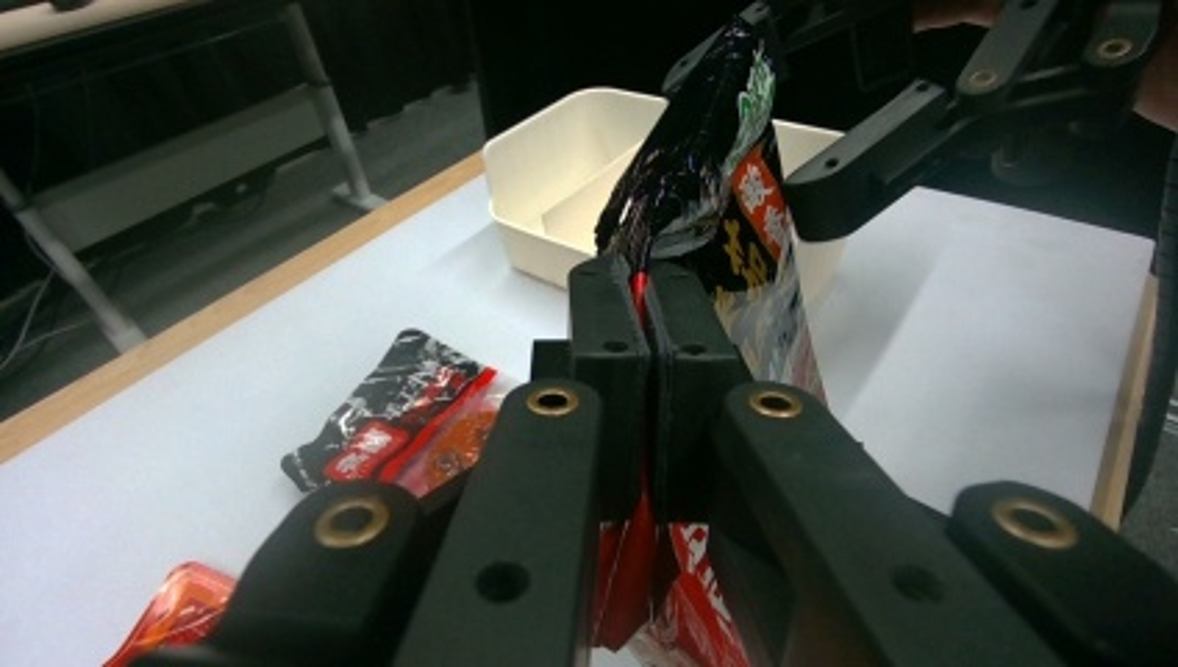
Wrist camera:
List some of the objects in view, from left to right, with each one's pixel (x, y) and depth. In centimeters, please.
1. red plastic packet: [193, 598], 28.2 cm
2. white plastic bin: [551, 173], 47.3 cm

